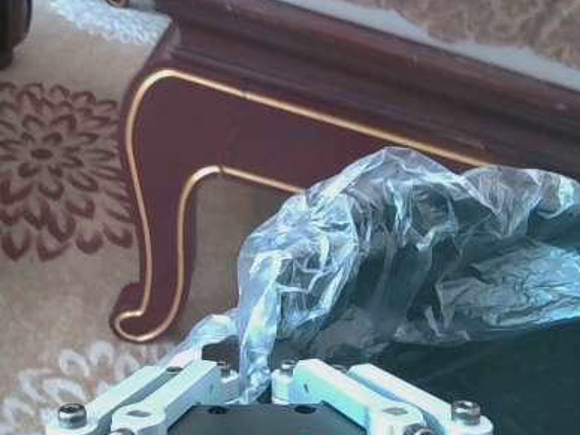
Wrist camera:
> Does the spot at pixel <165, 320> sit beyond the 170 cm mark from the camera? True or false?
False.
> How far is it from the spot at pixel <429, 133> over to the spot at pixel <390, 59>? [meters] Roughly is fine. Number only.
0.10
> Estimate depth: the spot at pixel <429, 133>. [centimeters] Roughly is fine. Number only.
60
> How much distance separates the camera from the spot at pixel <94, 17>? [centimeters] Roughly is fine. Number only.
162
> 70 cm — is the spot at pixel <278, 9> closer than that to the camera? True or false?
True.
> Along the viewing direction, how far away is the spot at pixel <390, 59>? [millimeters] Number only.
524
